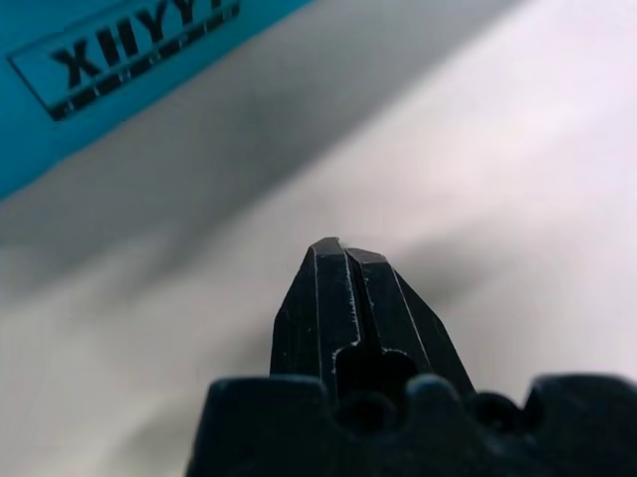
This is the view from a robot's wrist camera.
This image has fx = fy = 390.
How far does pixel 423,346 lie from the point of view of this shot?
64 mm
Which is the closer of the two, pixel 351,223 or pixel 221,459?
pixel 221,459
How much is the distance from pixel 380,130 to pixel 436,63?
39 mm
